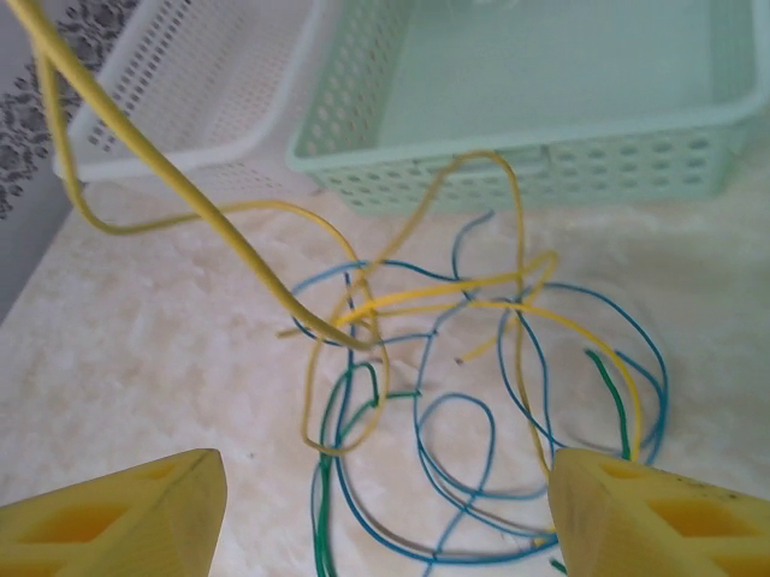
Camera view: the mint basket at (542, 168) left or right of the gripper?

right

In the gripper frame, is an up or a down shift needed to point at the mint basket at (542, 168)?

up

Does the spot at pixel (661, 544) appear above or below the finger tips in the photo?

below

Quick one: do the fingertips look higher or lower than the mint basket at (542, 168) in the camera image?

lower

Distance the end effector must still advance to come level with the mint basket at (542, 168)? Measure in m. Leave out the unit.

0.192

